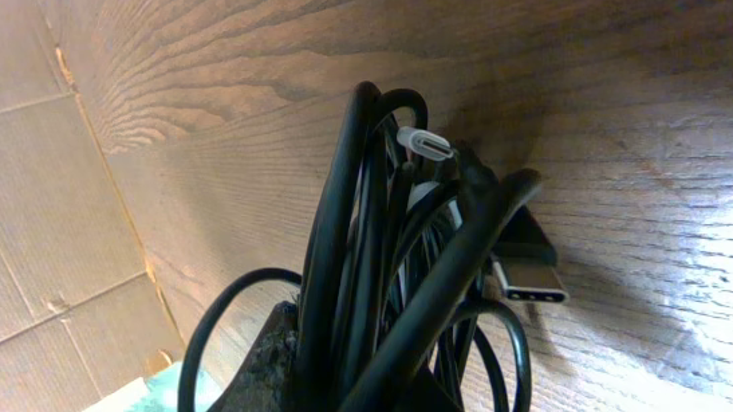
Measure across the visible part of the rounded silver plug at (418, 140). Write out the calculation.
Real size ≈ 1.6 cm
Edges: (398, 131), (454, 156)
Size in the image = √((454 - 398)² + (156 - 131)²) = 61 px
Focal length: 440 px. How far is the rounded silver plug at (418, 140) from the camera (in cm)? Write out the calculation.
Distance = focal length · real size / size in the image = 440 · 1.6 / 61 = 11.5 cm
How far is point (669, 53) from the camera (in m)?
0.086
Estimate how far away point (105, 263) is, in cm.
84.2
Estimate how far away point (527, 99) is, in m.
0.114
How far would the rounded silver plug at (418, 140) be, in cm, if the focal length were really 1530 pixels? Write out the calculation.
Distance = focal length · real size / size in the image = 1530 · 1.6 / 61 = 40.1 cm
